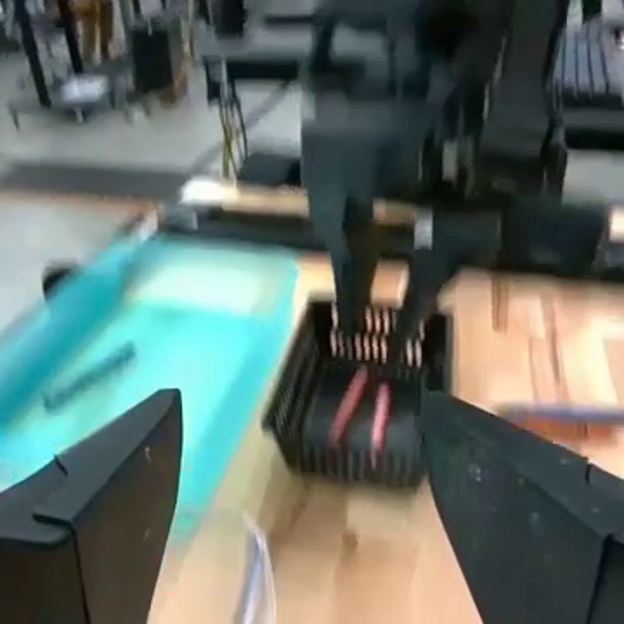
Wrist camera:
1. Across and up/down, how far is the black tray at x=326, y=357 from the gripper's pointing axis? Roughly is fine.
right: 0.05m / down: 0.13m
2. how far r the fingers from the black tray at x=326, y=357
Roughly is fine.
0.36m
